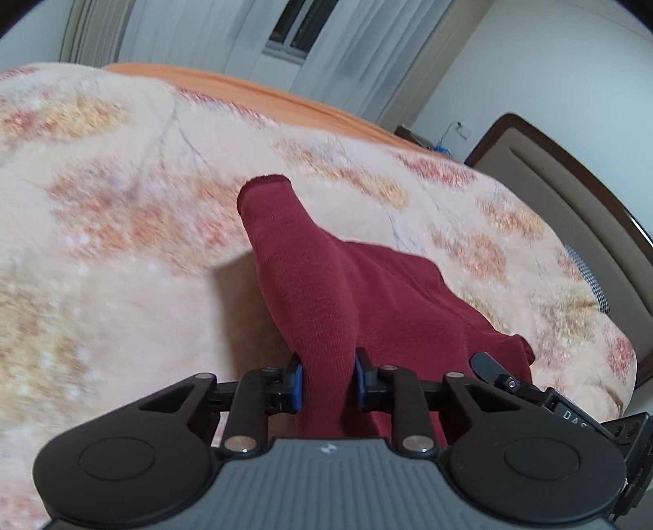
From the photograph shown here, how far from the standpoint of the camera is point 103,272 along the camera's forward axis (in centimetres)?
20.4

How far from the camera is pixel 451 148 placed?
7.064 ft

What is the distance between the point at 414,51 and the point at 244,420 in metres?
2.928

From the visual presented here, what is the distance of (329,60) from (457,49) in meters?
1.210

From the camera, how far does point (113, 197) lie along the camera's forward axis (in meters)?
0.249

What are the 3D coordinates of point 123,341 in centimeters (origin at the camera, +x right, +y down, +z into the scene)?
(-15.0, 4.4, 18.2)

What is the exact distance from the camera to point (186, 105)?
1.288 feet

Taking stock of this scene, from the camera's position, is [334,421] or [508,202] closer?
[334,421]

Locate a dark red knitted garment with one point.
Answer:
(391, 294)

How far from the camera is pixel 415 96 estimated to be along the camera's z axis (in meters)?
2.355

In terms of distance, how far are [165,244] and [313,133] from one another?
1.363 ft

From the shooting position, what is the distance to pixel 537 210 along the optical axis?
133.5cm

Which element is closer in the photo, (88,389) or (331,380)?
(331,380)

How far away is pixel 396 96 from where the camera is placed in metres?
2.356

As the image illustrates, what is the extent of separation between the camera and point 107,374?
16.1cm

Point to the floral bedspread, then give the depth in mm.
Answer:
(122,253), 225 mm

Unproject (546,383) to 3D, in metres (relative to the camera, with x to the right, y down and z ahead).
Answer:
(0.366, 0.171, 0.389)

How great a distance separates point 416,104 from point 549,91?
135.4 centimetres

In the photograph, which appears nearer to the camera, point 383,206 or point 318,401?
point 318,401
